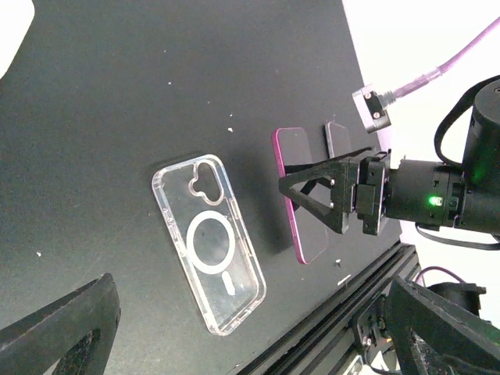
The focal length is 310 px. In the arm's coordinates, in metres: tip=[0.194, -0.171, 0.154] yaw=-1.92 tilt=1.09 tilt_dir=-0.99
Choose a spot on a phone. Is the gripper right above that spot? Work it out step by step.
Phone: at (312, 231)
Where the gripper would land: (73, 295)
Gap right in the image ≈ 0.227 m
Gap up in the image ≈ 0.072 m
Image right, in the arm's axes = (cos(yaw), sin(yaw)) = (cos(-1.92), sin(-1.92)) = (-0.342, -0.940)
Image up, in the arm's axes = (-sin(yaw), cos(yaw)) = (0.940, -0.342)
Move = gap right · image right + gap up · image up = 0.227 · (-0.342, -0.940) + 0.072 · (0.940, -0.342) = (-0.010, -0.238) m
New position = tip + move = (0.194, -0.171) + (-0.010, -0.238) = (0.184, -0.409) m
Length of the move = √((-0.010)² + (-0.238)²) = 0.238 m
Lined up (within 0.02 m)? 0.238 ≥ 0.02, so no
